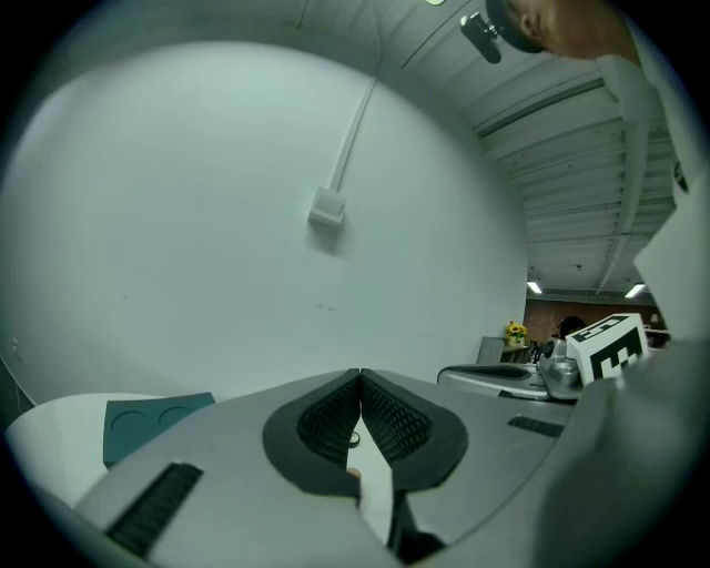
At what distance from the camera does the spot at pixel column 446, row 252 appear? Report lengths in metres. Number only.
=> 0.686
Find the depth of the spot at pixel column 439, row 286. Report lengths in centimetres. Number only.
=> 66.9
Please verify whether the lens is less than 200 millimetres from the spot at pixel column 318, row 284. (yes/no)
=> no
